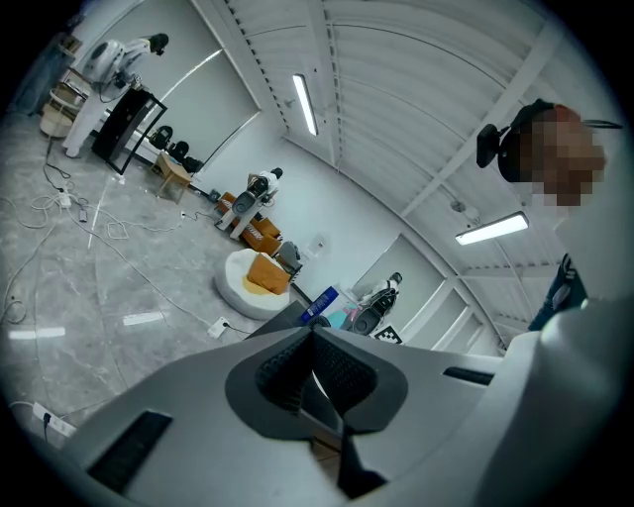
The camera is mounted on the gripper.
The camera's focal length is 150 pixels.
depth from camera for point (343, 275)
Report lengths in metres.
~3.202 metres
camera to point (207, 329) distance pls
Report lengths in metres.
~0.903 metres
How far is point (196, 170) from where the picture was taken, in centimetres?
~277.1 centimetres
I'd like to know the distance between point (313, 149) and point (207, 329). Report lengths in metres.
~4.249 metres
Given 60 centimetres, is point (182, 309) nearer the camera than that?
No
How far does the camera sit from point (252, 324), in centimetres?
~134.1 centimetres
